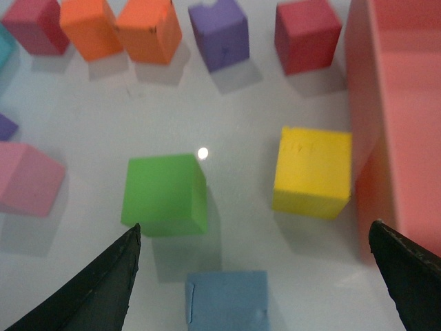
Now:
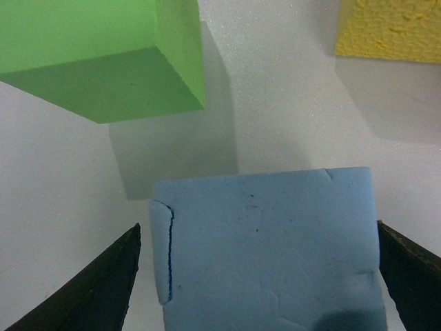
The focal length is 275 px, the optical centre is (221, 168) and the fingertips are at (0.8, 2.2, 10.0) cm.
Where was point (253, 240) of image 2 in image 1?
[224, 297]
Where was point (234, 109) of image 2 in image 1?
[221, 234]
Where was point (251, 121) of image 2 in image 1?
[229, 240]
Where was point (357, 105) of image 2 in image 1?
[284, 235]
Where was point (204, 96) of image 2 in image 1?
[206, 228]
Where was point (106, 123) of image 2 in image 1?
[151, 237]
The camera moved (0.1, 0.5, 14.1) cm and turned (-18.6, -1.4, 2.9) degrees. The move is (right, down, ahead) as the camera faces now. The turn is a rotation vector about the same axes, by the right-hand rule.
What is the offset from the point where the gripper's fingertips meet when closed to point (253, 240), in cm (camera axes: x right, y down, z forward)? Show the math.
Same point in image 1: (224, 297)
Lens distortion: small
Without the rotation = (224, 297) rotated by (18.6, 1.4, -2.9) degrees = (234, 199)
Parallax in y = 199 - 240 = -41 px
Pixels from centre = 199 - 168 = 31 px
Depth = (focal length · move down - pixels from centre · move ahead) / parallax = (275 · 0.5 - 31 · 14.1) / (-41) = (137.5 - 437.1) / (-41) = -299.6 / (-41) = 7.3 cm
Right of the camera = (x - centre x) · depth / focal length = (253 - 221) · 7.3 / 275 = 0.8 cm
Down from the camera = (y - centre y) · depth / focal length = (240 - 168) · 7.3 / 275 = 1.9 cm
Offset = (right, down, depth) - fingertips = (0.8, 1.9, 7.3) - (0.8, 2.2, 10.0) = (0.0, -0.3, -2.7) cm
Would closing now pinch that exact spot? maybe
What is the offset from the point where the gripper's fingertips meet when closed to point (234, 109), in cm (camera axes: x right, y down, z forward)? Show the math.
Same point in image 1: (221, 234)
Lens distortion: small
Without the rotation = (221, 234) rotated by (18.6, 1.4, -2.9) degrees = (229, 143)
Parallax in y = 143 - 109 = 34 px
Pixels from centre = 143 - 168 = -25 px
Depth = (focal length · move down - pixels from centre · move ahead) / parallax = (275 · 0.5 - (-25) · 14.1) / 34 = (137.5 - (-352.5)) / 34 = 490 / 34 = 14.4 cm
Right of the camera = (x - centre x) · depth / focal length = (234 - 221) · 14.4 / 275 = 0.7 cm
Down from the camera = (y - centre y) · depth / focal length = (109 - 168) · 14.4 / 275 = -3.1 cm
Offset = (right, down, depth) - fingertips = (0.7, -3.1, 14.4) - (0.8, 2.2, 10.0) = (-0.1, -5.3, 4.4) cm
Would closing now pinch that exact spot? no
